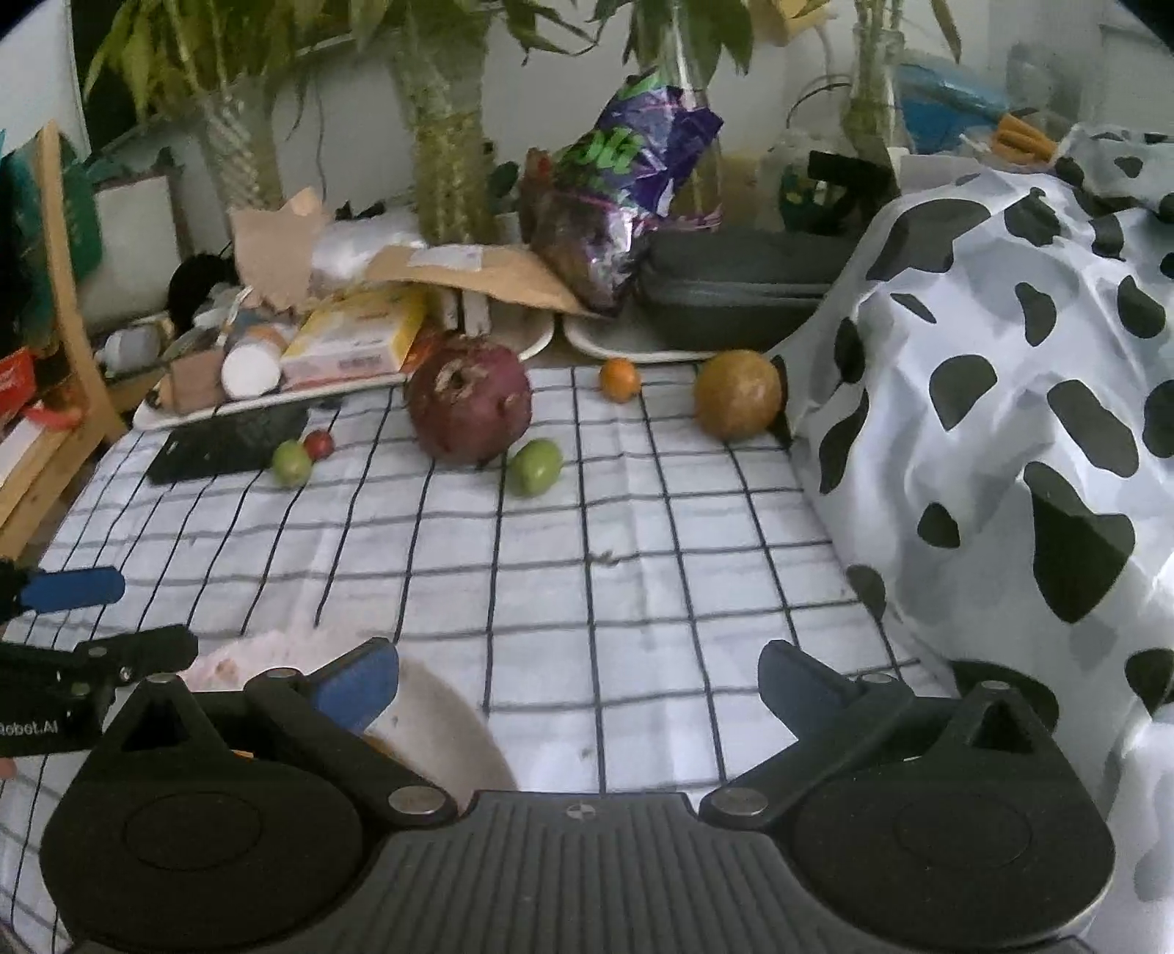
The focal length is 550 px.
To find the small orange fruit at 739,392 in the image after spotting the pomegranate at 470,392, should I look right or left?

right

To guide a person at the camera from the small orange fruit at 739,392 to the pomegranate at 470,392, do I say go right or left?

left

